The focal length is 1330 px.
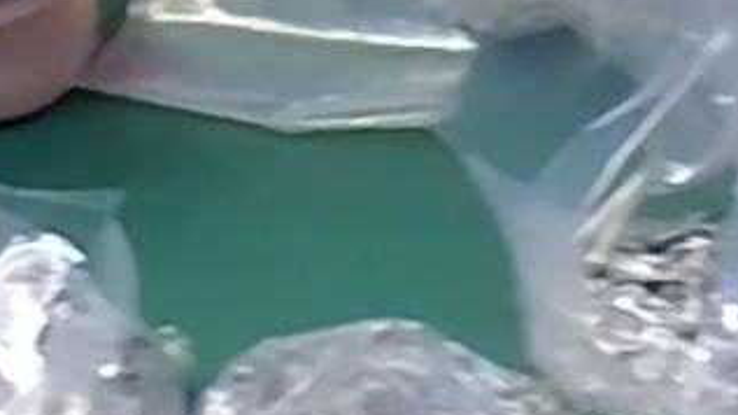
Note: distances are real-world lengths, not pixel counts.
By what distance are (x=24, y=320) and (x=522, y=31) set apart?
1.084 feet

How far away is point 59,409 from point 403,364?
12.5 cm

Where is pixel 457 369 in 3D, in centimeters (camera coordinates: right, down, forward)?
(3.3, 6.1, 49.8)

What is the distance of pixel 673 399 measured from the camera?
0.51 meters

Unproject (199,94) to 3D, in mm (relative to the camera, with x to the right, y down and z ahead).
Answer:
(-87, -57, 694)

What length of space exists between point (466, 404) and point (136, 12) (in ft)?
1.24

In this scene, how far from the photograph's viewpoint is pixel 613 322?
21.63 inches

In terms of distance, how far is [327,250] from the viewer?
64.3cm

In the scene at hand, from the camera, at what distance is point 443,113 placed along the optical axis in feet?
2.24

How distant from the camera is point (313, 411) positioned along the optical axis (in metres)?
0.47

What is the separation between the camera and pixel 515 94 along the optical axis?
677mm

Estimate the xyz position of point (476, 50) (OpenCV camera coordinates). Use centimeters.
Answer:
(5.9, -8.5, 73.1)

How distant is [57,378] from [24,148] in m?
0.24

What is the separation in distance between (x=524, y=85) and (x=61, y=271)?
28.0cm

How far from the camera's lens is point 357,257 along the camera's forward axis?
636mm

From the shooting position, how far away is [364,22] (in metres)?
0.76

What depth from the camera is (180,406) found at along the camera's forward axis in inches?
19.87
